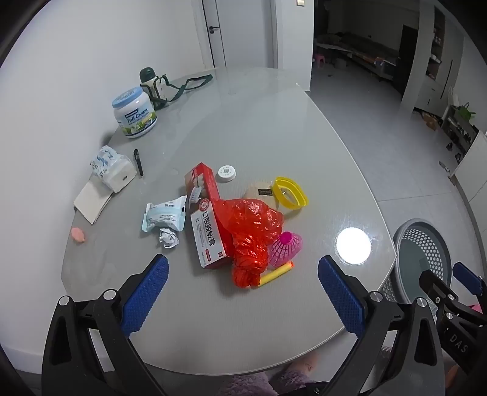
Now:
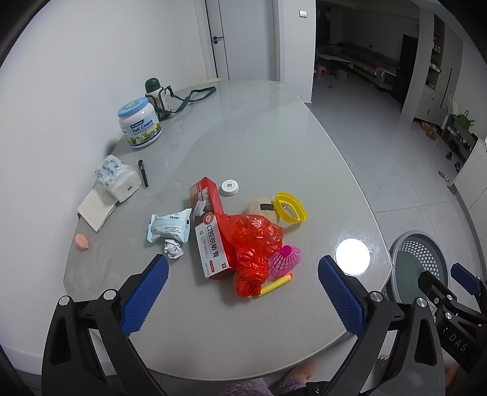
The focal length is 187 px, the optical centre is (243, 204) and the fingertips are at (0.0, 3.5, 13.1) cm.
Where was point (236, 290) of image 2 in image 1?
[234, 280]
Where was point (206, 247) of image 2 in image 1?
[202, 235]
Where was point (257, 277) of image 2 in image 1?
[255, 266]
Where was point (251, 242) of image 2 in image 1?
[249, 228]
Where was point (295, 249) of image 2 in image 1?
[295, 235]
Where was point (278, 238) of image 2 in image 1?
[278, 223]
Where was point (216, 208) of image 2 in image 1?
[212, 194]
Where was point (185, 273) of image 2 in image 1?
[181, 263]
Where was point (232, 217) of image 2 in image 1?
[228, 202]
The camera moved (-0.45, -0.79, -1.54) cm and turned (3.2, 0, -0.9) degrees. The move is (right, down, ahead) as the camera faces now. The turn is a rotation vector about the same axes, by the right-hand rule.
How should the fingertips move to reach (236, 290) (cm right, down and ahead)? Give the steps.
In image 1: (234, 280)
Lens distortion: small
Without the rotation = (234, 280) rotated by (-3.2, 0, 0.9) degrees = (232, 292)
Shift in x = 232 - 236 = -4 px, too small to triangulate
Estimated depth ≈ 27.1 cm
Right of the camera ≈ -1.2 cm
Down from the camera ≈ 13.6 cm
Offset = (right, down, depth) - fingertips = (-1.2, 13.6, 27.1) - (0.0, 3.5, 13.1) = (-1.2, 10.1, 14.0) cm
Between the fingers? no
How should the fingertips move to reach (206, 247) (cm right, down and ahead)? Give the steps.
In image 1: (202, 235)
Lens distortion: small
Without the rotation = (202, 235) rotated by (-3.2, 0, 0.9) degrees = (201, 245)
Shift in x = 201 - 206 = -5 px, too small to triangulate
Estimated depth ≈ 31.8 cm
Right of the camera ≈ -6.6 cm
Down from the camera ≈ 7.6 cm
Offset = (right, down, depth) - fingertips = (-6.6, 7.6, 31.8) - (0.0, 3.5, 13.1) = (-6.6, 4.1, 18.7) cm
Between the fingers? no
